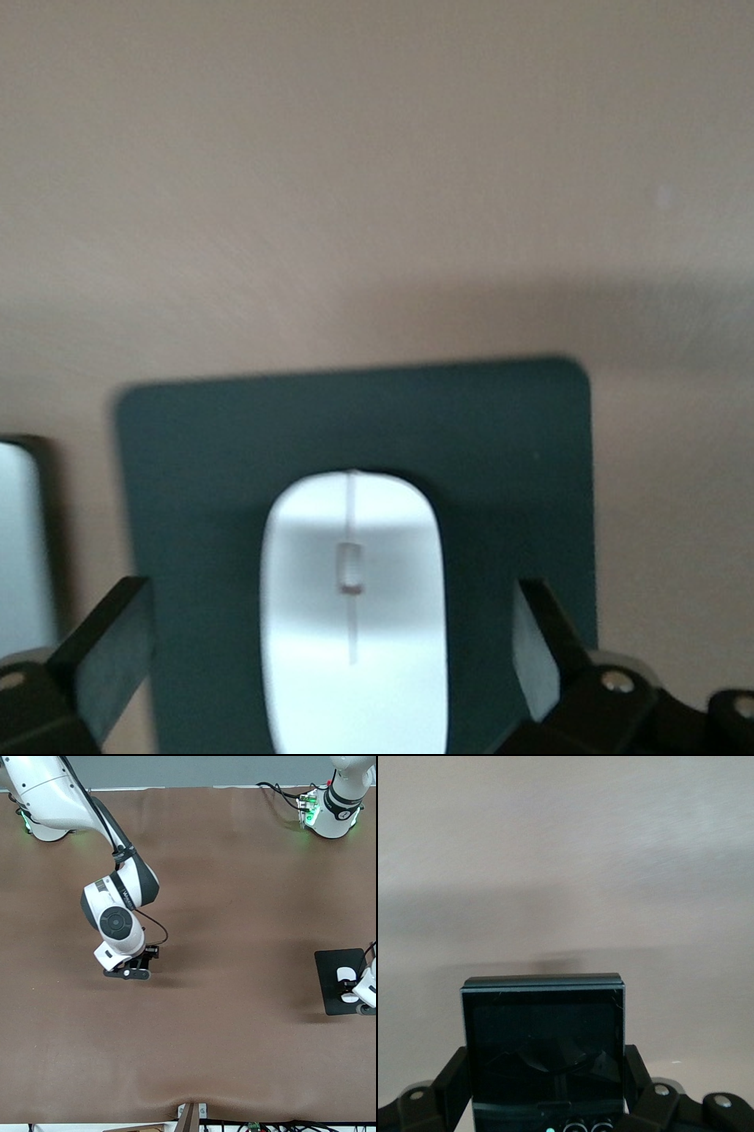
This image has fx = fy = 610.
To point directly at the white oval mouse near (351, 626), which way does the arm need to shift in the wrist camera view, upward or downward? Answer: down
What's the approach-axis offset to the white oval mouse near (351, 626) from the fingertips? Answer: 31 millimeters
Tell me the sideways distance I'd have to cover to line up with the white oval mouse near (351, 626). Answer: right: 3 millimeters
